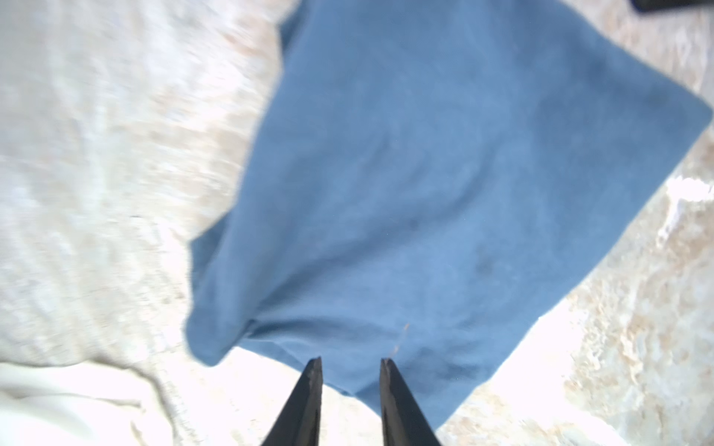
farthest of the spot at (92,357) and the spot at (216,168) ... the spot at (92,357)
